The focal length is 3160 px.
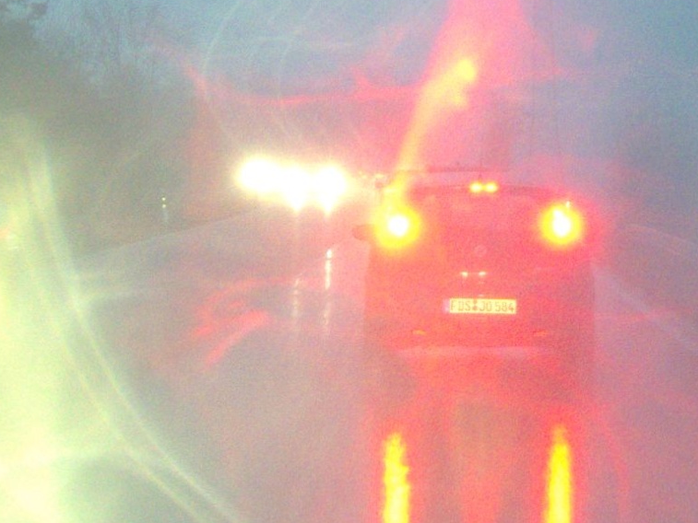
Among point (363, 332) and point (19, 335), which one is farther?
point (19, 335)

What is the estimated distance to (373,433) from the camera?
21.6 meters

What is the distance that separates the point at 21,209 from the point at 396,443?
141 inches

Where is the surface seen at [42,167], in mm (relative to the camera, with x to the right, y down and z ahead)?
(-2242, -686, 23247)

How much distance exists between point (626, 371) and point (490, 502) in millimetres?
1279

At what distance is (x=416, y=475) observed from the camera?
21.4 metres

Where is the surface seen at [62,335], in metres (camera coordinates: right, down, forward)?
(-2.09, 0.54, 23.15)

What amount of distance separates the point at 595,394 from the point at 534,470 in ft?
2.19

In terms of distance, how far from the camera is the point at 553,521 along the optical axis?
848 inches

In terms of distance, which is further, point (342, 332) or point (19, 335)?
point (19, 335)

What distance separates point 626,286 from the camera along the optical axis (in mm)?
21608

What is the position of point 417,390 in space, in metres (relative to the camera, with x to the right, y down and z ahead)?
(0.46, 0.88, 21.55)

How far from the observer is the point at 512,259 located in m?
21.6

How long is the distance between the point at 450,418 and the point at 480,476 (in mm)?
442

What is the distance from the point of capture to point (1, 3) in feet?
153

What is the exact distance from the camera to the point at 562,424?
849 inches

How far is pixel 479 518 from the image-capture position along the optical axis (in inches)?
850

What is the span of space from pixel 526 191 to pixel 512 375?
1265mm

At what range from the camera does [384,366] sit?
2164cm

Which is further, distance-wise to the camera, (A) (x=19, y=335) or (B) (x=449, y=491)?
(A) (x=19, y=335)

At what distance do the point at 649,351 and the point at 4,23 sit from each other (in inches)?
1040
